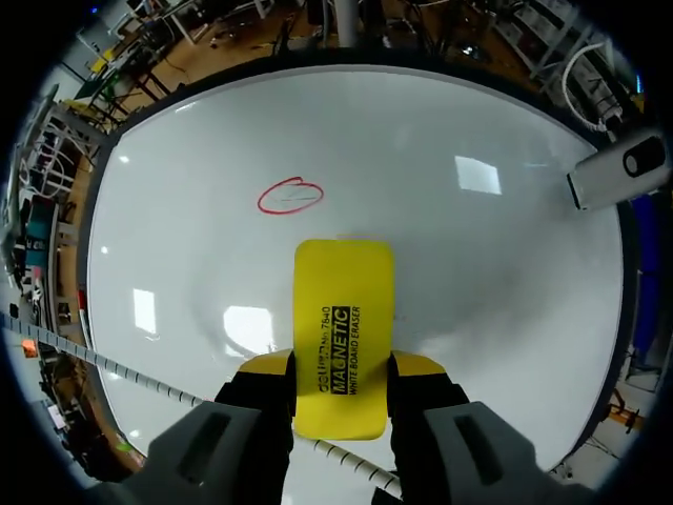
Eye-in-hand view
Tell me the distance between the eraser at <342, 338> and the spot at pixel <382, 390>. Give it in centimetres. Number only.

3.2

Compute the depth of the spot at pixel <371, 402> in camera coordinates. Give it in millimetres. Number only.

87

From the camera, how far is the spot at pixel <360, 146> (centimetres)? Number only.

15.9

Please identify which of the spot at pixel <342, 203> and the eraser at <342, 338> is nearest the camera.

eraser at <342, 338>

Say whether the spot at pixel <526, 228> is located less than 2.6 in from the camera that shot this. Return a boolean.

False

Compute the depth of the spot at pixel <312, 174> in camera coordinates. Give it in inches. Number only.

6.3

